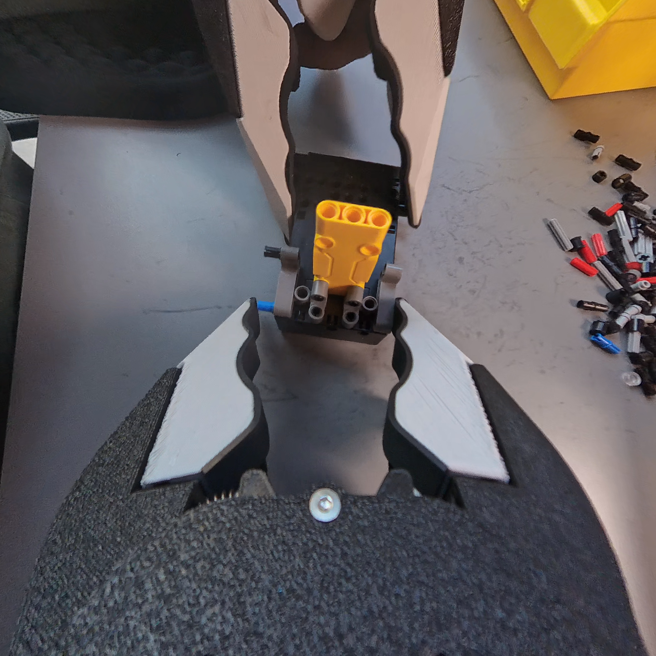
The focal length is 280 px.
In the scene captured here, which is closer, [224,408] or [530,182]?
[224,408]

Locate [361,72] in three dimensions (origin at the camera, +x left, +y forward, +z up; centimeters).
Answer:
(-2.6, 21.5, 20.0)

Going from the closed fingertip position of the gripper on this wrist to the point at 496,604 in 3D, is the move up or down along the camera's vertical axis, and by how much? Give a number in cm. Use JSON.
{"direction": "down", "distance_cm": 5.5}

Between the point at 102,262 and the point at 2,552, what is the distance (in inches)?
5.65

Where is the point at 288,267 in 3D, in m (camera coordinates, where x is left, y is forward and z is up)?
(0.019, 0.130, 0.029)

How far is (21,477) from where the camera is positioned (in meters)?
0.13

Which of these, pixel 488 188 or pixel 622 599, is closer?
pixel 622 599

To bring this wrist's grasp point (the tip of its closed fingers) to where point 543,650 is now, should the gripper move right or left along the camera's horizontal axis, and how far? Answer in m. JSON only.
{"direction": "right", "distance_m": 0.029}

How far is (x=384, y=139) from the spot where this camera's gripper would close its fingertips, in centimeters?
13.6

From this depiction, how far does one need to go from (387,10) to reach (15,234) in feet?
0.73

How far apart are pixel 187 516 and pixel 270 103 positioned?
15.5 centimetres

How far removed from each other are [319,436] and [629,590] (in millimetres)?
168

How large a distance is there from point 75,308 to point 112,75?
0.494 feet

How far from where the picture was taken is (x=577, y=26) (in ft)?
0.58

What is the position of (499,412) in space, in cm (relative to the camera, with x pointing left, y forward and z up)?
(-4.6, 7.5, -2.3)

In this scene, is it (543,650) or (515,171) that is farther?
(515,171)

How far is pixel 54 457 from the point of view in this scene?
0.13 m

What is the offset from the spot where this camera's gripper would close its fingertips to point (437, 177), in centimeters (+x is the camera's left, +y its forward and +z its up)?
(-7.7, 4.1, 9.1)

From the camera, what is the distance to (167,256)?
6.46 inches

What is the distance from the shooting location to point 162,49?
181mm

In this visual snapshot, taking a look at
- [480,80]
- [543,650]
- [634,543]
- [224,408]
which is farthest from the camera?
[480,80]

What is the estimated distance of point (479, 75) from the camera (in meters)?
0.22

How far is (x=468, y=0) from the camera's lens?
9.72 inches

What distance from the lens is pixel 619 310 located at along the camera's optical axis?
0.554ft

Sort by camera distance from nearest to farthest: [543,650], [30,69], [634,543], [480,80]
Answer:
[543,650] → [634,543] → [30,69] → [480,80]

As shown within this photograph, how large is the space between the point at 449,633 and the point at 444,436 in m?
0.04

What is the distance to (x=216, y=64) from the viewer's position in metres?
0.12
